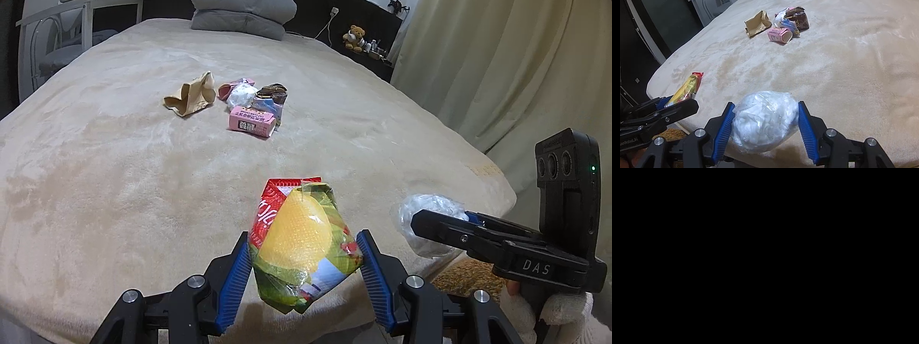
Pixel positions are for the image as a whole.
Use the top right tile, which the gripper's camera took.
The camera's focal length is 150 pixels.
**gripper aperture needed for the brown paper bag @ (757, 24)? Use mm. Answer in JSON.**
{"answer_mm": 52}

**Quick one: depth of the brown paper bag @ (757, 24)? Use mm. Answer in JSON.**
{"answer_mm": 421}

